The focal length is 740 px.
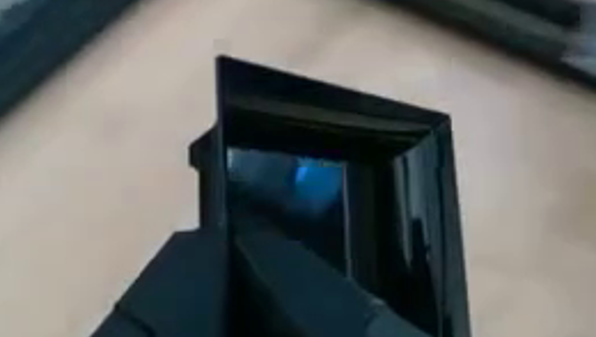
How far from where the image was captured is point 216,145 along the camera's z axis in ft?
0.373

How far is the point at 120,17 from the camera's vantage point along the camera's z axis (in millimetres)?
509

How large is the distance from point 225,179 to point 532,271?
35.8cm

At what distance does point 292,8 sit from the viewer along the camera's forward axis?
0.546 metres

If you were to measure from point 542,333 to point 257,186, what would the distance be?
328 mm

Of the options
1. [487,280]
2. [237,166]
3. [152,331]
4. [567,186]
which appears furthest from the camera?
[567,186]

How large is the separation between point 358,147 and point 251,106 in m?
0.024

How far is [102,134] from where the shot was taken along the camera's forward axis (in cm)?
44.5

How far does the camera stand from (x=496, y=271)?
436mm

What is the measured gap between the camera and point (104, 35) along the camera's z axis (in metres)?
0.498

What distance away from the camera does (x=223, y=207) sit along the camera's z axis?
0.108 metres

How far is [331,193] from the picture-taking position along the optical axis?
0.132 metres

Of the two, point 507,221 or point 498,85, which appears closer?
point 507,221

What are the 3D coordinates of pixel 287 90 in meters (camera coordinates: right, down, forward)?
(-0.002, -0.013, 0.123)

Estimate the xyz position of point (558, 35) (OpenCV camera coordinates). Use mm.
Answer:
(173, -92, 546)

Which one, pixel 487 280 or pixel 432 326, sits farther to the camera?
pixel 487 280

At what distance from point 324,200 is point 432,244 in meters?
0.020

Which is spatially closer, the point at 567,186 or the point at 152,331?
the point at 152,331

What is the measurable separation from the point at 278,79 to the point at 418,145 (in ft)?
0.101

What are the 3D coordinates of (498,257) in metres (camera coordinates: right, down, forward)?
(0.106, 0.048, 0.442)

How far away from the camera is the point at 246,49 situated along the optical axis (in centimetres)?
51.2

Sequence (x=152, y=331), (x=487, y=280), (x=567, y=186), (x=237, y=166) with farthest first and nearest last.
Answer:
(x=567, y=186), (x=487, y=280), (x=237, y=166), (x=152, y=331)

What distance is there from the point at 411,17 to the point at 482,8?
48 mm
